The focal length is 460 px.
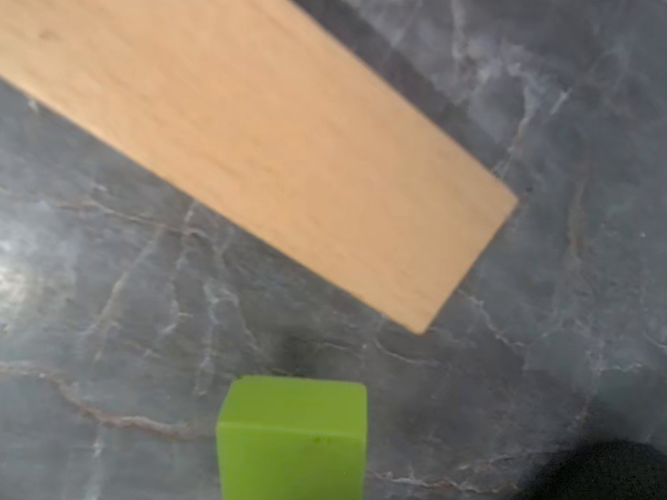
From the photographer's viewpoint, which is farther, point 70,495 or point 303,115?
point 70,495

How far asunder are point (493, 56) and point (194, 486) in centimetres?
10.9

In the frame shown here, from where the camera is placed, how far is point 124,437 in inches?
3.75

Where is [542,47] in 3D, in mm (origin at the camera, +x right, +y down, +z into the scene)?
(40, -36, 96)

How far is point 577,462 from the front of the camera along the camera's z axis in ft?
0.426

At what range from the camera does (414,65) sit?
0.295 ft

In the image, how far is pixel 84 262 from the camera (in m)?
0.084

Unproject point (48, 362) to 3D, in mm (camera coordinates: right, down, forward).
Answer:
(-58, 21, 86)

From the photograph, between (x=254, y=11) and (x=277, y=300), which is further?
(x=277, y=300)

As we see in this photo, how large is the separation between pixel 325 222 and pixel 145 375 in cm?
5.1

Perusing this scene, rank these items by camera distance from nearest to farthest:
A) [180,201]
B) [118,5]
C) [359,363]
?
[118,5] → [180,201] → [359,363]

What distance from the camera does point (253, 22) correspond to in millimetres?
68

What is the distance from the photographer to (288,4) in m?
0.069

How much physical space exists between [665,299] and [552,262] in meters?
0.038

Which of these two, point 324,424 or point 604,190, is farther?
point 604,190

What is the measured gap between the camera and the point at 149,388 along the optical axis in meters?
0.094

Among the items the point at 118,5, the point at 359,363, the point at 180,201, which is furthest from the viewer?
the point at 359,363

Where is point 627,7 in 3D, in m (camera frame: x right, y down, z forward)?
(0.056, -0.043, 0.099)

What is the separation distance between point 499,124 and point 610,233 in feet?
0.132

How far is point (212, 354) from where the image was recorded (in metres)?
0.096

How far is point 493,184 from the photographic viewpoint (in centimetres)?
8.5
